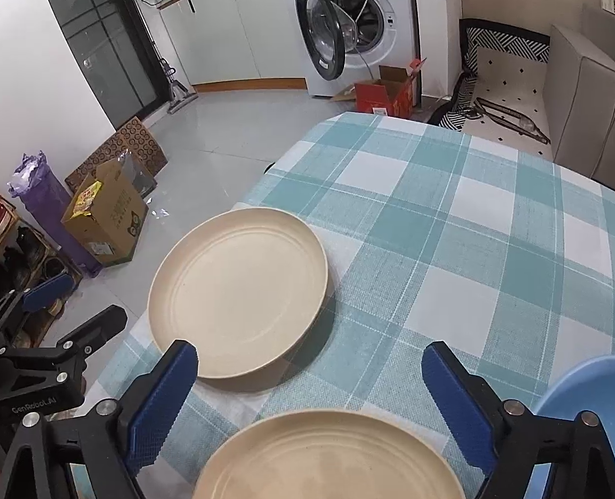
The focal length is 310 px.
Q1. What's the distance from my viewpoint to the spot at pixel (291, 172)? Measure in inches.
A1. 16.4 in

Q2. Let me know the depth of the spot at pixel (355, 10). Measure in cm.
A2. 102.1 cm

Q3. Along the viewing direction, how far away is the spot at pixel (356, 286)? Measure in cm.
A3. 28.7 cm

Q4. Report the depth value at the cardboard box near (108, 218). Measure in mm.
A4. 938 mm

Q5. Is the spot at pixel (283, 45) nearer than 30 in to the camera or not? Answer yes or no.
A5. no

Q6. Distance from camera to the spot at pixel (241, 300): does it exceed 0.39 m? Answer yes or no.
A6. no

